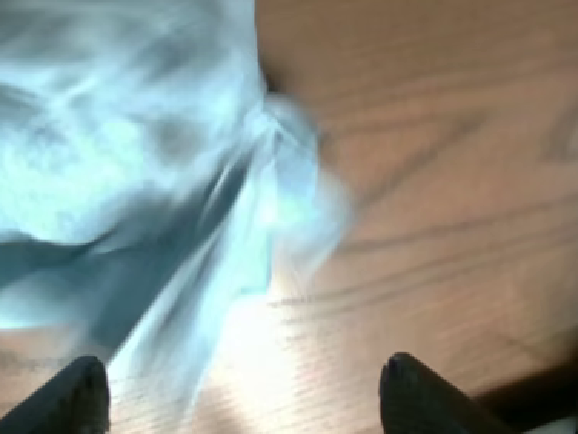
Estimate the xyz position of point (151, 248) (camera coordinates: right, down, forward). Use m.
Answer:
(-0.067, 0.015, 0.238)

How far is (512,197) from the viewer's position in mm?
298

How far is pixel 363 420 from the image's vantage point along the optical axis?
1.078 feet

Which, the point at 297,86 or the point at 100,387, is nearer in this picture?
the point at 100,387

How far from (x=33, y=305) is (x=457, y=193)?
22.7 cm

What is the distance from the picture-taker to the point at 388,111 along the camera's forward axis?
0.836ft

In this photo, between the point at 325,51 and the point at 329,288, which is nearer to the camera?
the point at 325,51

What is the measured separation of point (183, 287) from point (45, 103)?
11.1cm

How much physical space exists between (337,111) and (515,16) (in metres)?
0.10

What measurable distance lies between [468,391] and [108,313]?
9.58 inches

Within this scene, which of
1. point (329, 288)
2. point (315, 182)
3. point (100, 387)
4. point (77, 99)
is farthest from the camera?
point (329, 288)

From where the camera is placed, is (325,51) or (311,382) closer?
(325,51)

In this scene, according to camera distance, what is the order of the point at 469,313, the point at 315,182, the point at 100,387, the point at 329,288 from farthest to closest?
the point at 469,313
the point at 329,288
the point at 315,182
the point at 100,387

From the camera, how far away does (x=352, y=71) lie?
0.24 metres

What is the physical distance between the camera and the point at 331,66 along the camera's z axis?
237 mm

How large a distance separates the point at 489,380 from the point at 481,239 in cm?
11.0

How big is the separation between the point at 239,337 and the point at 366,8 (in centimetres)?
18.1

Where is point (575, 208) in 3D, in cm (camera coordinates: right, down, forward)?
(17.2, -0.5, 31.6)

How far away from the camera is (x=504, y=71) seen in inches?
10.50

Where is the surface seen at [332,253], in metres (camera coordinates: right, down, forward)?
(0.023, 0.019, 0.275)

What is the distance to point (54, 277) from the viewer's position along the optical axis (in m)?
0.22

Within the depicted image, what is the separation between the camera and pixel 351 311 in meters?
0.29

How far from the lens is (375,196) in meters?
0.27
